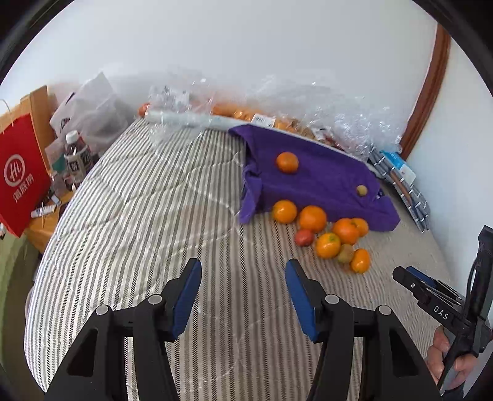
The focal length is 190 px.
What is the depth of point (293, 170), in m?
0.321
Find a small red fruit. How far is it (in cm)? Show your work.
Position in the image: (304, 237)
Edge pixels: (294, 236), (314, 239)
Apparent span = sqrt((314 - 294)^2 + (239 - 236)^2) = 20 px
Actual span: about 2.6 cm
Distance from the camera = focal length * actual span / apparent span = 190 * 2.6 / 20 = 24.7 cm
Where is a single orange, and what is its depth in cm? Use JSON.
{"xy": [287, 162], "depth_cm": 31.5}
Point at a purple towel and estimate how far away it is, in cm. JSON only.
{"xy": [320, 182], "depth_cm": 33.7}
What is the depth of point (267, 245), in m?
0.227
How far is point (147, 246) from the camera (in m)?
0.188
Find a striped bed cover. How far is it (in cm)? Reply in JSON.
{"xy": [139, 216], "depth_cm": 21.0}
